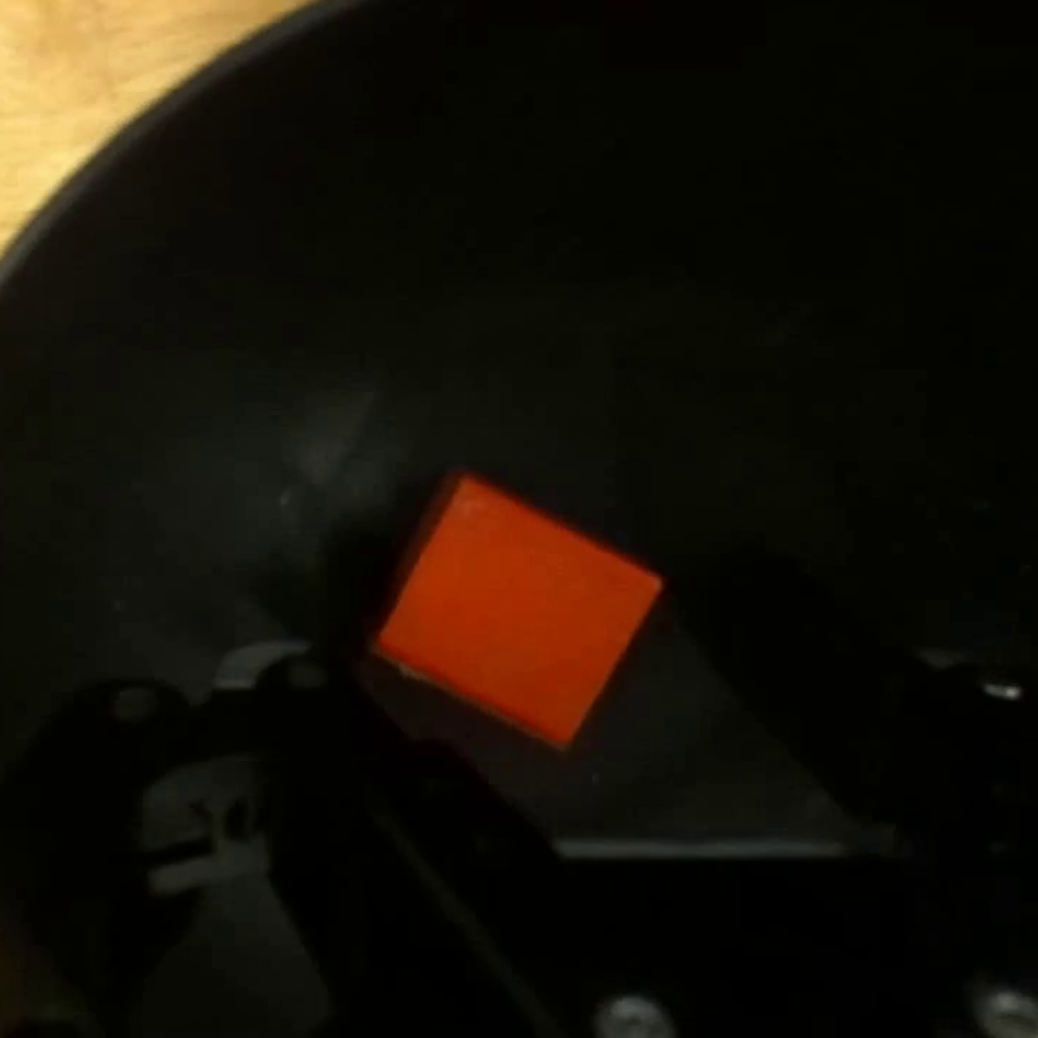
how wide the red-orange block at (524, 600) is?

Around 3.0 cm, I'd say.

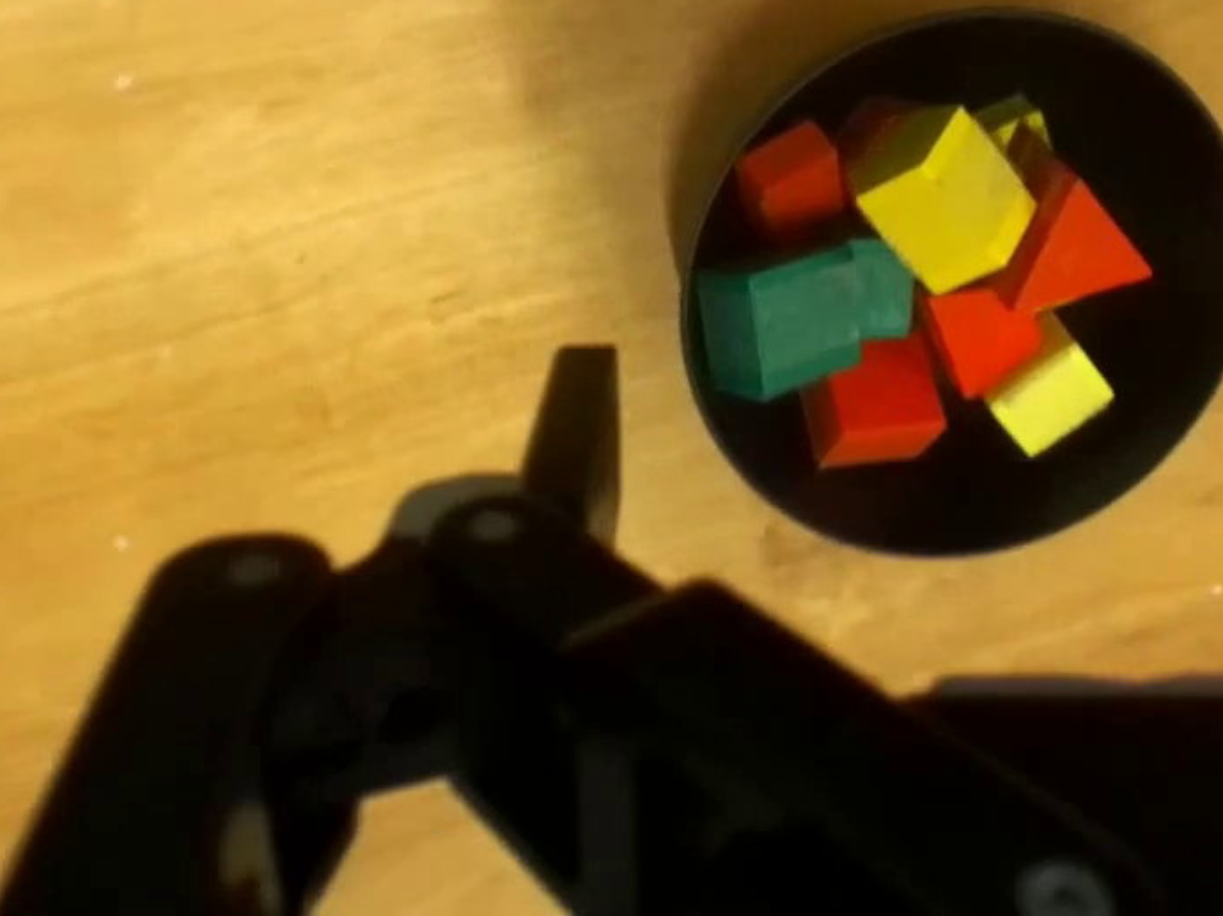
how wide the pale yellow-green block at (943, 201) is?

Around 5.3 cm, I'd say.

